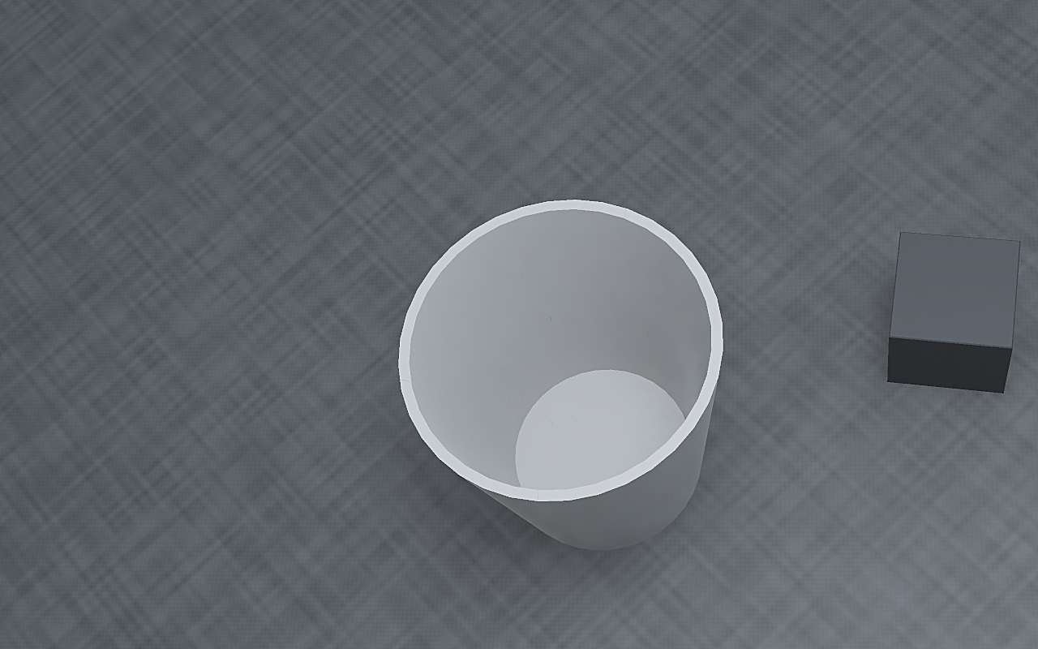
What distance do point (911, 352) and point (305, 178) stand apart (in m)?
0.221

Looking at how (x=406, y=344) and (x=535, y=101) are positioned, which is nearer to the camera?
(x=406, y=344)

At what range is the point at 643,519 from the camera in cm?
46.7

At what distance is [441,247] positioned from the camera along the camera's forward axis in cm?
55.4

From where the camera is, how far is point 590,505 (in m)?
0.427

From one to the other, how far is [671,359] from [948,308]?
82 mm

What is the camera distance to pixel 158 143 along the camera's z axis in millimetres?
594

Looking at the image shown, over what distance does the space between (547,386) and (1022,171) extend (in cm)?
16.8

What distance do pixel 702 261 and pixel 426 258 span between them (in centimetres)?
9.3

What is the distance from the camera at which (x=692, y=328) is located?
458mm

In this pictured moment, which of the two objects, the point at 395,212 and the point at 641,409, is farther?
the point at 395,212

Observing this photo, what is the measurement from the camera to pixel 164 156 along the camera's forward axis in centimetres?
59.2

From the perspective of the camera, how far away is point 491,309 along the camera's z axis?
0.476 metres

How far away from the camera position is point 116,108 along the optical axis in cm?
60.5

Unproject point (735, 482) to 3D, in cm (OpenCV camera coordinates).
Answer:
(6.6, 4.8, 50.0)

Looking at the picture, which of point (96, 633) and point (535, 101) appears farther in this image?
point (535, 101)

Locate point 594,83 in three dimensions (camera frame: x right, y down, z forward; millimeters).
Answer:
(26, -84, 570)
